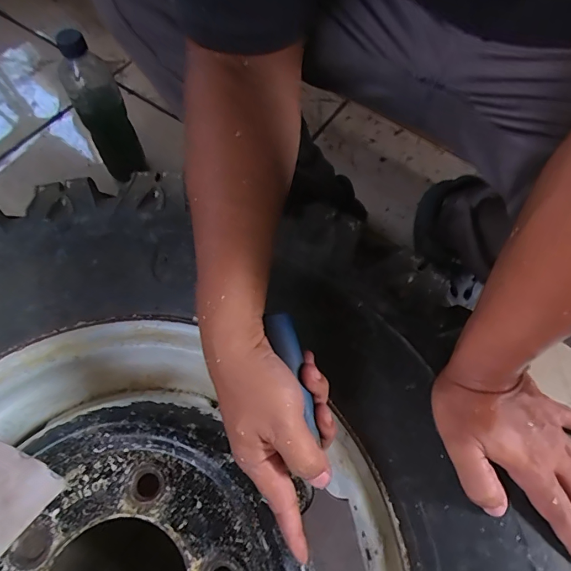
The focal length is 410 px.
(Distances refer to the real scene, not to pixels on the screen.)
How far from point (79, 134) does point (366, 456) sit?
778mm

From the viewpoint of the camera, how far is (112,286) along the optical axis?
38.8 centimetres

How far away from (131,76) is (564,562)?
3.171 ft

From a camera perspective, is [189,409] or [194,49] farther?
[189,409]

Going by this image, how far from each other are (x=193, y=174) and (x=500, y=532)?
1.105 ft

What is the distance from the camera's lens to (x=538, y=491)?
290 millimetres

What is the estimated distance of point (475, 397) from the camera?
0.990 feet

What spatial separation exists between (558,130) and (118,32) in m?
0.354

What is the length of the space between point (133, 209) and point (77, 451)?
227 millimetres

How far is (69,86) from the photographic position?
1.754 feet

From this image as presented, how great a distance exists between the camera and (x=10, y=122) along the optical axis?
187.2cm

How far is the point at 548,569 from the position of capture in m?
0.290

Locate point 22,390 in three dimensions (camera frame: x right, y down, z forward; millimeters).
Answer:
(-245, 98, 386)

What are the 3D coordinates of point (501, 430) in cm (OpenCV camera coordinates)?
(15.2, 10.2, 29.2)

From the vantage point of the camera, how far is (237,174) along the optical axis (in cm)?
28.8

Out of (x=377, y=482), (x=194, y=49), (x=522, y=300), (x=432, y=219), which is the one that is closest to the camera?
(x=522, y=300)

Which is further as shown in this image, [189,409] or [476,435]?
[189,409]

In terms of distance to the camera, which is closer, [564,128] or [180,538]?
[564,128]

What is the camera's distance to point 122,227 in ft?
1.302

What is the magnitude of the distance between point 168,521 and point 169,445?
2.32 inches

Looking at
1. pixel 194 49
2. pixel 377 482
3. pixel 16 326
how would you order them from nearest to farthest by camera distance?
pixel 194 49 → pixel 377 482 → pixel 16 326

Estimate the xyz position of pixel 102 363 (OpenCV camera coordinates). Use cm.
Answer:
(-17.9, 7.6, 40.5)

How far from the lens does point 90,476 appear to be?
0.361 m
